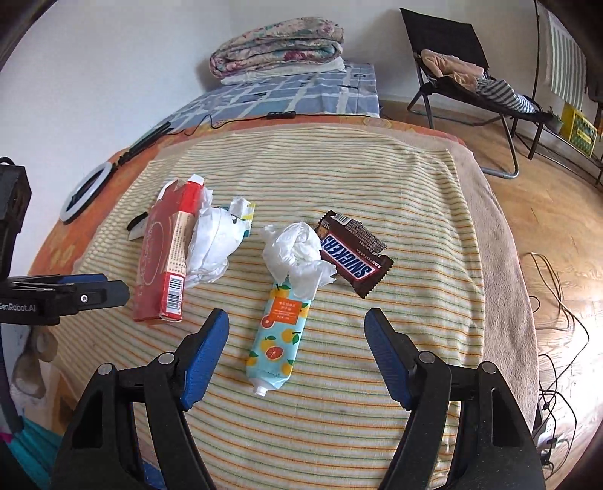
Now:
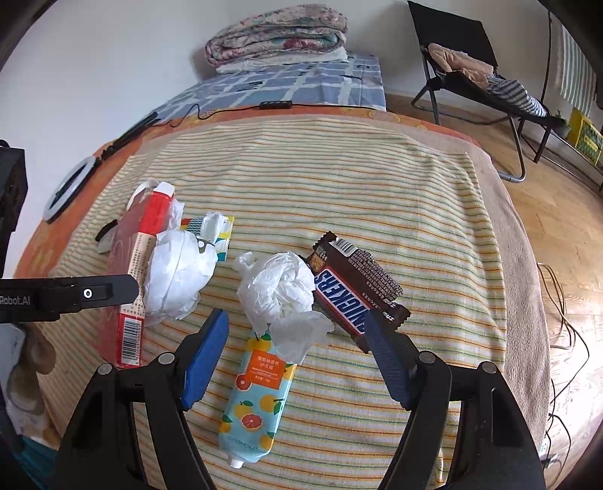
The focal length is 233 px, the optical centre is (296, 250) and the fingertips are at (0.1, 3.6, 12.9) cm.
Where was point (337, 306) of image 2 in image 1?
[338, 260]
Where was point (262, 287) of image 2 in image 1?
[283, 244]
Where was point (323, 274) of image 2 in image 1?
[327, 238]
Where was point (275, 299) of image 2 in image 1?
[292, 255]
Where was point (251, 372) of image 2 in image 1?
[274, 313]
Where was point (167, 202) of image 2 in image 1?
[199, 189]
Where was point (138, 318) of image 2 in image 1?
[181, 276]
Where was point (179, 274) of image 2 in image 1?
[218, 237]
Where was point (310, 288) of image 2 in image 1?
[318, 247]
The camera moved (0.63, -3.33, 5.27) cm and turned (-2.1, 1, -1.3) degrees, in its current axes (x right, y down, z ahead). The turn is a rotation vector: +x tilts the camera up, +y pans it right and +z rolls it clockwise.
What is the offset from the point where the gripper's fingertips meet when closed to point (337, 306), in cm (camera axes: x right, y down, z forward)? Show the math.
In image 1: (338, 260)
Lens distortion: small
Without the rotation = (338, 260) rotated by (2.1, -1, 1.3) degrees = (334, 252)
Disparity in y = 252 - 306 = -54 px
Pixels from centre = 252 - 250 = 2 px
Depth = (focal length · move down - pixels from centre · move ahead) / disparity = (233 · (-3.33) - 2 · 5.27) / (-54) = (-775.89 - 10.54) / (-54) = -786.43 / (-54) = 14.6 cm
Right of the camera = (x - centre x) · depth / focal length = (337 - 296) · 14.6 / 233 = 2.6 cm
Down from the camera = (y - centre y) · depth / focal length = (306 - 250) · 14.6 / 233 = 3.5 cm
Offset = (right, down, depth) - fingertips = (2.6, 3.5, 14.6) - (0.1, 3.6, 12.9) = (2.5, -0.1, 1.7) cm
Between the fingers? no
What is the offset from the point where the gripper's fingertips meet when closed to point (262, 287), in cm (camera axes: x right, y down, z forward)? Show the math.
In image 1: (283, 244)
Lens distortion: small
Without the rotation = (283, 244) rotated by (2.1, -1, 1.3) degrees = (279, 235)
Disparity in y = 235 - 287 = -52 px
Pixels from centre = 235 - 250 = -15 px
Depth = (focal length · move down - pixels from centre · move ahead) / disparity = (233 · (-3.33) - (-15) · 5.27) / (-52) = (-775.89 - (-79.05)) / (-52) = -696.84 / (-52) = 13.4 cm
Right of the camera = (x - centre x) · depth / focal length = (262 - 296) · 13.4 / 233 = -2.0 cm
Down from the camera = (y - centre y) · depth / focal length = (287 - 250) · 13.4 / 233 = 2.1 cm
Offset = (right, down, depth) - fingertips = (-2.0, 2.1, 13.4) - (0.1, 3.6, 12.9) = (-2.1, -1.5, 0.5) cm
Between the fingers? maybe
